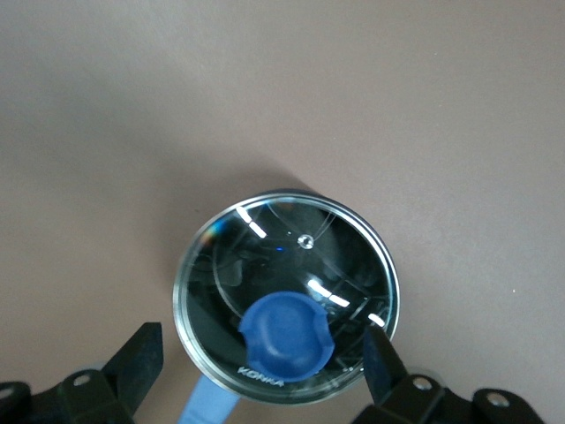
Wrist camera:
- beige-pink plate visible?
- nope
- Point (323,153) or the blue knob: which one is farther away from the camera?
- point (323,153)
